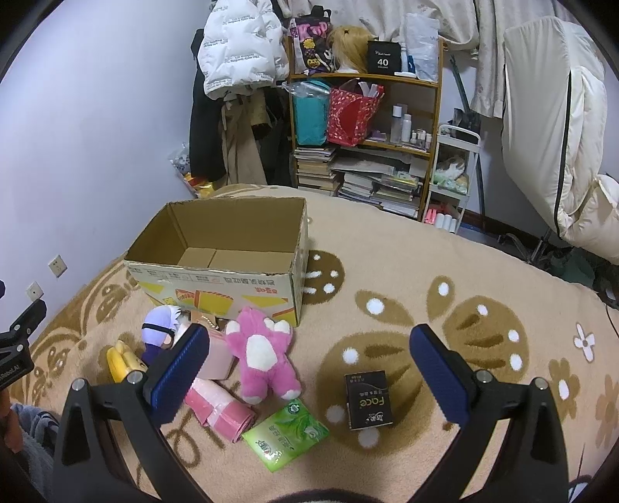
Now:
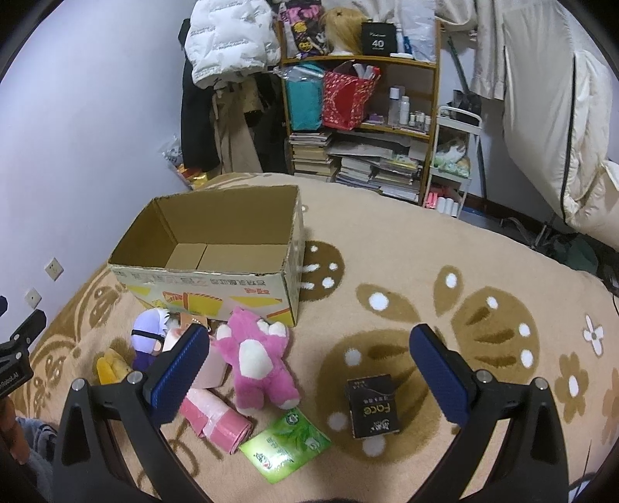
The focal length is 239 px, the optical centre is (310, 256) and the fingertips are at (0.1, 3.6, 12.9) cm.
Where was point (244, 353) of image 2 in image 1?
[251, 347]
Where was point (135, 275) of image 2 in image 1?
[151, 272]
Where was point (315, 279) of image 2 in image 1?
[317, 285]
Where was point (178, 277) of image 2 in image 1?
[194, 275]
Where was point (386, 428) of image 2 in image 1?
[380, 420]
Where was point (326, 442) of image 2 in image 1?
[324, 431]
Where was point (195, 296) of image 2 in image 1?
[207, 294]
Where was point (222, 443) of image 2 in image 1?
[226, 431]
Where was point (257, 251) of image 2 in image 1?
[265, 256]
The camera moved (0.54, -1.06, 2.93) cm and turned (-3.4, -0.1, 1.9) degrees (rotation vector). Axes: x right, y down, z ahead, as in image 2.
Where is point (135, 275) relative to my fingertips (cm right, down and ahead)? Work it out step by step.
Same point in image 1: (151, 272)
Lens distortion: too large to triangulate
Depth ≈ 22.9 cm
Right of the camera ≈ -20.9 cm
Down from the camera ≈ 2.2 cm
From the fingertips = (right, down, depth) − fingertips = (-20.9, 2.2, 22.9) − (0.1, 3.6, 12.9) = (-21.0, -1.4, 10.0) cm
Between the fingers? no
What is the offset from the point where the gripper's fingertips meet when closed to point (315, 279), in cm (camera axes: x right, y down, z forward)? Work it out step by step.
Same point in image 1: (317, 285)
Lens distortion: small
Corrected for the turn = (317, 285) rotated by (3.4, 0.1, -1.9) degrees = (318, 270)
Parallax in y = 270 − 279 = -9 px, too small to triangulate
Depth ≈ 33.7 cm
Right of the camera = (x − centre x) × depth ÷ focal length = (315 − 310) × 33.7 ÷ 239 = 0.7 cm
Down from the camera = (y − centre y) × depth ÷ focal length = (279 − 256) × 33.7 ÷ 239 = 3.2 cm
From the fingertips = (right, down, depth) − fingertips = (0.7, 3.2, 33.7) − (0.1, 3.6, 12.9) = (0.6, -0.4, 20.8) cm
Between the fingers? no
